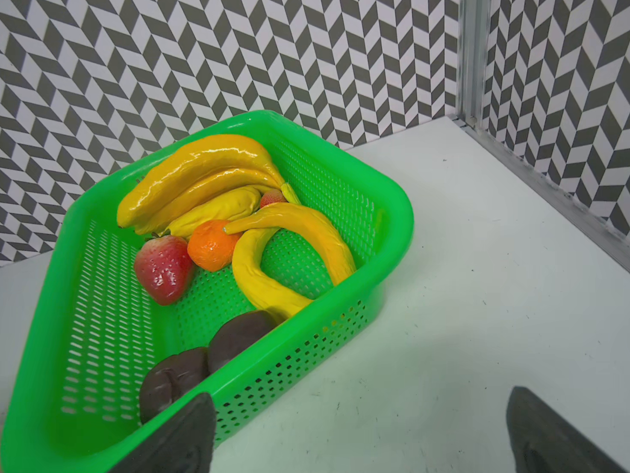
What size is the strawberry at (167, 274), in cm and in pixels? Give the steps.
Physical size ~ 6.8 cm
Endpoints: (154, 239), (177, 300)
Apparent size = sqrt((177 - 154)**2 + (300 - 239)**2) = 65 px
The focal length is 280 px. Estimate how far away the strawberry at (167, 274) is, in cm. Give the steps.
Distance = focal length * physical size / apparent size = 280 * 6.8 / 65 = 29.3 cm
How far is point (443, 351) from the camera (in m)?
0.225
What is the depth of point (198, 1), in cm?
36.1
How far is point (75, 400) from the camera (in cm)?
17.7
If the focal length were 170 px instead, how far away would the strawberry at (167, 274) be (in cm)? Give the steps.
Distance = focal length * physical size / apparent size = 170 * 6.8 / 65 = 17.8 cm
